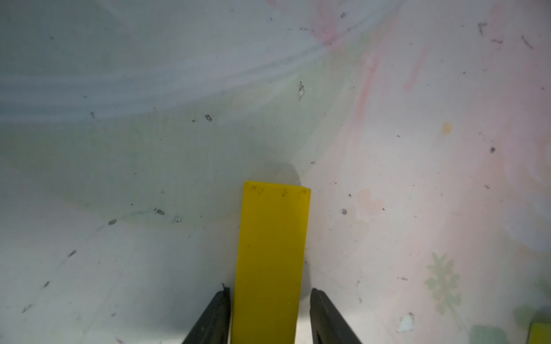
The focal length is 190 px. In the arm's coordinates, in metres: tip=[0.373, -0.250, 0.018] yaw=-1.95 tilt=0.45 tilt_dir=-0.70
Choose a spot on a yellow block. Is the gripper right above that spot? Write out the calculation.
Yellow block: pixel (273, 252)
Going straight down, the gripper lands at: (270, 292)
Gap right in the image ≈ -0.001 m
Gap up in the image ≈ 0.023 m
Image right, in the arm's axes = (cos(yaw), sin(yaw)) = (cos(-1.95), sin(-1.95)) = (-0.370, -0.929)
Image up, in the arm's axes = (-sin(yaw), cos(yaw)) = (0.929, -0.370)
Move = gap right × image right + gap up × image up = -0.001 × (-0.370, -0.929) + 0.023 × (0.929, -0.370) = (0.022, -0.008) m
Target = tip + move = (0.373, -0.250) + (0.022, -0.008) = (0.395, -0.258) m
Length of the move = √(0.022² + (-0.008)²) = 0.023 m
Lined up (within 0.02 m)? 0.023 ≥ 0.02, so no
